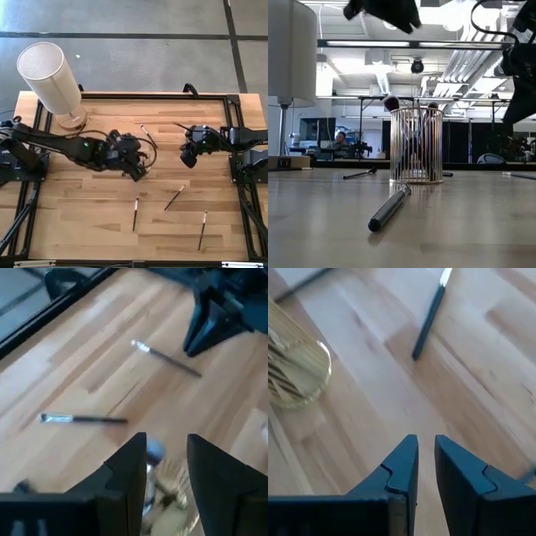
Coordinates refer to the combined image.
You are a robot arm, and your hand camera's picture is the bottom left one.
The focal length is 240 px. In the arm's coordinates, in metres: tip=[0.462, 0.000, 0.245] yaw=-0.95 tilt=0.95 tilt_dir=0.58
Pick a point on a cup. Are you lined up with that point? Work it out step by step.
Cup: pixel (165, 487)
Going straight down, the gripper lands at: (148, 523)
Offset right in the picture ≈ 0.022 m
Offset up in the picture ≈ 0.043 m
Picture right, in the arm's axes = (cos(yaw), sin(yaw)) = (cos(-0.95), sin(-0.95)) = (0.582, -0.813)
Picture up, in the arm's axes = (-sin(yaw), cos(yaw)) = (0.813, 0.582)
Move = offset right × picture right + offset up × picture up = 0.022 × (0.582, -0.813) + 0.043 × (0.813, 0.582) = (0.048, 0.007) m
New position = tip + move = (0.462, 0.000) + (0.048, 0.007) = (0.510, 0.007) m
Length of the move = √(0.048² + 0.007²) = 0.049 m
Lined up (within 0.02 m)? 0.049 ≥ 0.02, so no
